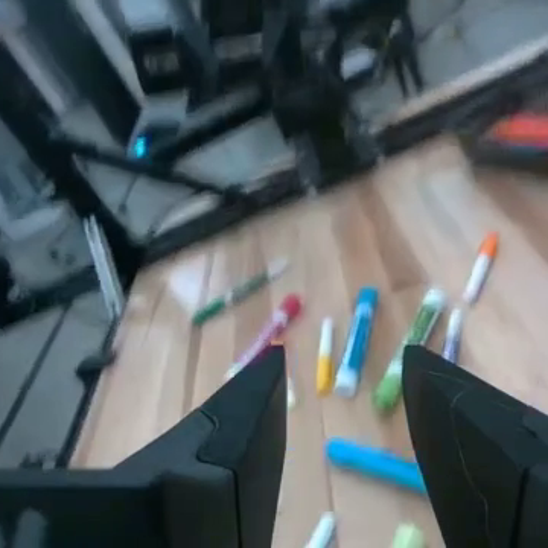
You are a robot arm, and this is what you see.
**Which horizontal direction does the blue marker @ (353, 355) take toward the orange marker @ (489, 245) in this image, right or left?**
right

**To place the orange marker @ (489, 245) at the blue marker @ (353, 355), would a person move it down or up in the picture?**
down

